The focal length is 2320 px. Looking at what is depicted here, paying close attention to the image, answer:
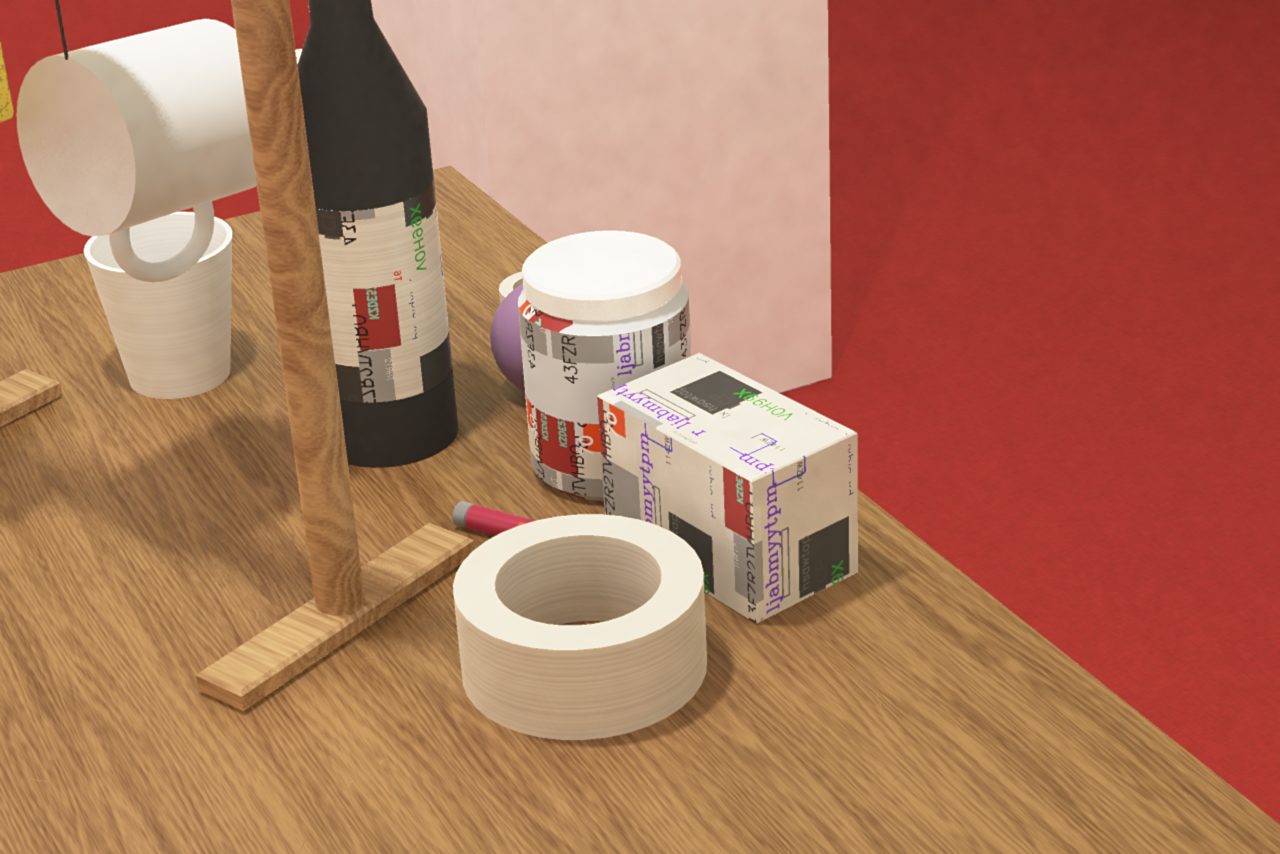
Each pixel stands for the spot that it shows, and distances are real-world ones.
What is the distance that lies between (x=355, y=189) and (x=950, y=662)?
1.249 ft

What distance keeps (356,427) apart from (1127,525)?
1.358m

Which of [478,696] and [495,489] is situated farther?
[495,489]

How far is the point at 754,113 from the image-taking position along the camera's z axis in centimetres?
253.0

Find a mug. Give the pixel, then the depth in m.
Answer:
(139, 136), 1.060 m

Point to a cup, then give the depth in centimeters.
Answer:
(170,315), 129.8 centimeters

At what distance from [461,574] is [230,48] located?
0.914 feet

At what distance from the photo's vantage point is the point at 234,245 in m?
1.517

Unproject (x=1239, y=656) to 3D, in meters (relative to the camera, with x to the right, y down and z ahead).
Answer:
(0.569, 0.218, 2.206)

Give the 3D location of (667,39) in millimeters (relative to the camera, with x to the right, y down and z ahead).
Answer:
(29, -407, 2439)

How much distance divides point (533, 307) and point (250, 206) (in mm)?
2180

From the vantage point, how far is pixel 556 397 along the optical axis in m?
1.179

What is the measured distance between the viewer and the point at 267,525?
1.201 metres

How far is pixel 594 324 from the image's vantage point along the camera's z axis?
3.789 ft

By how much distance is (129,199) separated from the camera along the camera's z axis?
107.1 centimetres

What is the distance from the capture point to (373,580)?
3.698 feet

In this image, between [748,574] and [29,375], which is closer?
[748,574]

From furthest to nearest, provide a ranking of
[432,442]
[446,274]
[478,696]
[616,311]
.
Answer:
1. [446,274]
2. [432,442]
3. [616,311]
4. [478,696]

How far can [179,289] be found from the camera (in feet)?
4.232
